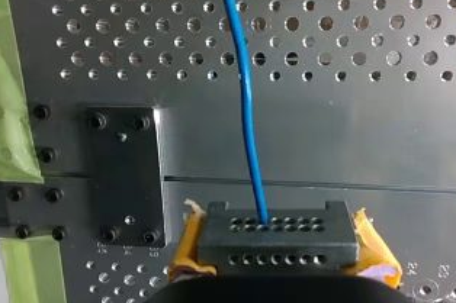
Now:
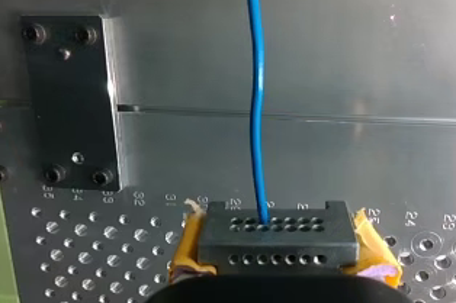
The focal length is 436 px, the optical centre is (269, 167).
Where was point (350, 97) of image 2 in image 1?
[358, 170]
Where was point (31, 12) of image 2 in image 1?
[94, 104]
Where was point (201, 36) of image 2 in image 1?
[235, 123]
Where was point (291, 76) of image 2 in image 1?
[309, 153]
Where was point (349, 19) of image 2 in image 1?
[355, 110]
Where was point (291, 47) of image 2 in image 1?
[308, 131]
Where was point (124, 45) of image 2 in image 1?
[171, 129]
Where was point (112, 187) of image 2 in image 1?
[159, 244]
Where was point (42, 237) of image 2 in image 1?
[95, 285]
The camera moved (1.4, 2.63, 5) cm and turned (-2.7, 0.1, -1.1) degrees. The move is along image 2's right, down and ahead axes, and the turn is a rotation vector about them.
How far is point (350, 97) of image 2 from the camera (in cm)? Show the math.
In image 1: (358, 170)
Lens distortion: small
Without the rotation = (358, 170) rotated by (2.7, -0.1, 1.1) degrees = (357, 151)
Shift in y = 151 - 97 = 54 px
Pixels from centre = 151 - 167 = -16 px
Depth = (focal length × move down - pixels from centre × move ahead) / shift = (436 × 2.63 - (-16) × 5) / 54 = (1146.68 - (-80)) / 54 = 1226.68 / 54 = 22.7 cm
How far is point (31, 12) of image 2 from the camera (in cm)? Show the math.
In image 1: (94, 104)
Lens distortion: small
Without the rotation = (94, 104) rotated by (2.7, -0.1, 1.1) degrees = (93, 79)
Shift in y = 79 - 12 = 67 px
Pixels from centre = 79 - 167 = -88 px
Depth = (focal length × move down - pixels from centre × move ahead) / shift = (436 × 2.63 - (-88) × 5) / 67 = (1146.68 - (-440)) / 67 = 1586.68 / 67 = 23.7 cm
